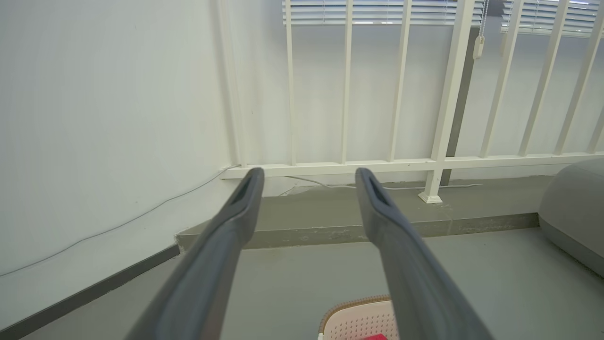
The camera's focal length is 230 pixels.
If I drew a straight line from pixel (94, 248) to the basket located at (358, 321), how long would it be? Reply in plain English. -> The estimated distance from the basket located at (358, 321) to pixel (94, 248) is 74.8 cm.
Compute the depth of the basket located at (358, 321) in camera coordinates. Reply in plain English. -> The camera sees the basket located at (358, 321) at a depth of 50.7 cm.
i need the depth for pixel (215, 234)
Reply in plain English. -> From the lens, pixel (215, 234) is about 7.2 cm away.
Pixel (425, 118) vs pixel (83, 36): is the first one farther from the camera? -> yep
Is pixel (94, 248) out past 200 cm from the camera? -> nope
Checking: how far is pixel (219, 80) from my camera right now? Reply in plain English. -> Pixel (219, 80) lies at roughly 78.7 cm from the camera.
Distance between pixel (83, 36) and pixel (167, 220) please
Reply in plain English. -> The distance separating pixel (83, 36) and pixel (167, 220) is roughly 57.0 cm.
